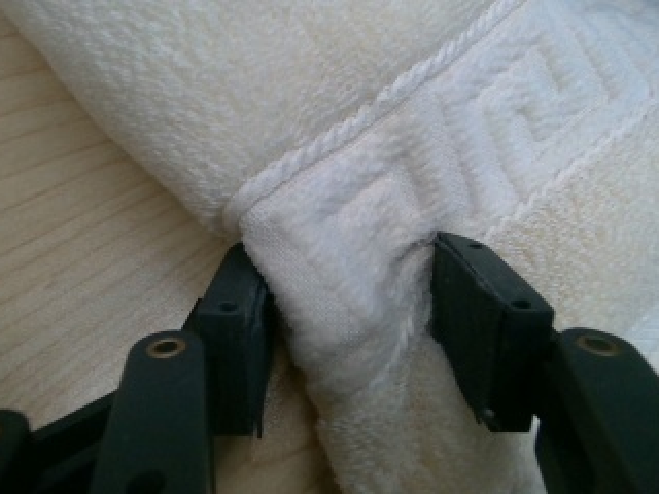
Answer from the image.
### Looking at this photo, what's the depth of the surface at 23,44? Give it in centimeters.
Around 11.9cm.

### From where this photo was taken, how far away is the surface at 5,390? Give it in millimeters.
Around 87mm.

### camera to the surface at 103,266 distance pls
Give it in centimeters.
Around 10.2cm.

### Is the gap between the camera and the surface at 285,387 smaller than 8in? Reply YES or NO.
YES.

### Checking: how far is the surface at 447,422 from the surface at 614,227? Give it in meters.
Around 0.077m.

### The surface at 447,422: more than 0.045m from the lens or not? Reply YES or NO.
YES.

